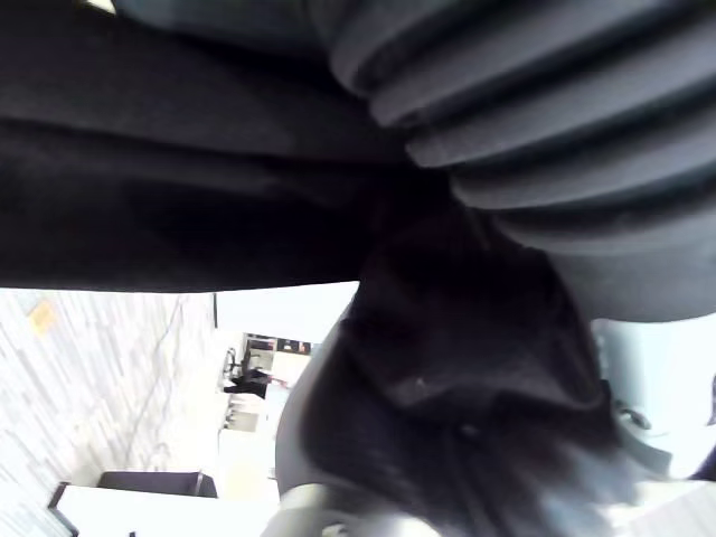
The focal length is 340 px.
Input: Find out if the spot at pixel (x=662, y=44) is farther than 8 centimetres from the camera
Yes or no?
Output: no
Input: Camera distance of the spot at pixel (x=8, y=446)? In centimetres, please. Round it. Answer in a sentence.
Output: The camera is separated from the spot at pixel (x=8, y=446) by 106 centimetres.
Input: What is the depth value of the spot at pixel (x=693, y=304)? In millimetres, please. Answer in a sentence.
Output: The spot at pixel (x=693, y=304) sits 91 millimetres from the camera.
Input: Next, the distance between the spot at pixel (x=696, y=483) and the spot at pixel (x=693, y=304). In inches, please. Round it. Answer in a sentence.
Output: The straight-line distance between the spot at pixel (x=696, y=483) and the spot at pixel (x=693, y=304) is 4 inches.
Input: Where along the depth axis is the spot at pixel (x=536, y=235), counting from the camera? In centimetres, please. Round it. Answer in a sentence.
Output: The spot at pixel (x=536, y=235) sits 7 centimetres from the camera.
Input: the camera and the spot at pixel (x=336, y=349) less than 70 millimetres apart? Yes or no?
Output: no
